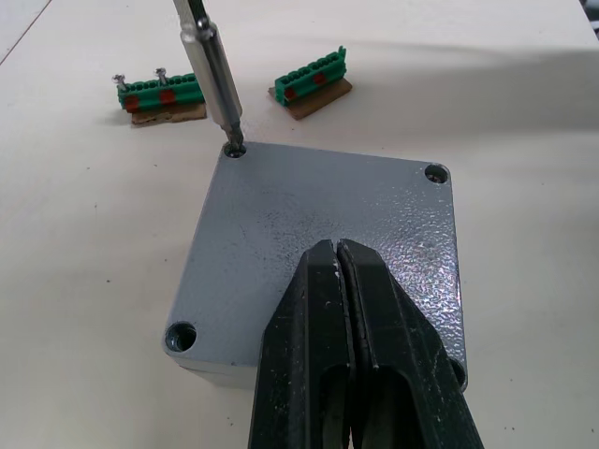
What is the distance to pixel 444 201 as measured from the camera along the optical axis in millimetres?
115

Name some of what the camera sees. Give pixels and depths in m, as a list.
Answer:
- grey lid (309,201): 0.113 m

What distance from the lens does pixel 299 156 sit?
121 millimetres

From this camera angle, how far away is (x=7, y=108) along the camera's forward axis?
21.0 centimetres

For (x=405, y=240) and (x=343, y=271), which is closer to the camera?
(x=343, y=271)

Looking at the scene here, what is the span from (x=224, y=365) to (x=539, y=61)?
28.9cm

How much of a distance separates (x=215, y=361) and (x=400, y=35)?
26.0cm

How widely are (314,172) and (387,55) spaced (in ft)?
0.57

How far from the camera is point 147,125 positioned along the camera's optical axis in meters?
0.21

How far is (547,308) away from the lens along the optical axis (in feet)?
0.52

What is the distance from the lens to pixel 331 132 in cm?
21.3

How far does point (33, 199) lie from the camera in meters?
0.18

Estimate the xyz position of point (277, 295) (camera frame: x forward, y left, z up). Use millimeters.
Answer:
(97, 6, -19)

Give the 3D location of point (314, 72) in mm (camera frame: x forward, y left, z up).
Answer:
(199, -8, 83)

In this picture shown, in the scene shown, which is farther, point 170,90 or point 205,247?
point 170,90

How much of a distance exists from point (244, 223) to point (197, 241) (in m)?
0.01

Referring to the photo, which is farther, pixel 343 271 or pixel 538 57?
pixel 538 57

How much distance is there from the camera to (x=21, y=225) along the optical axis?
0.567ft
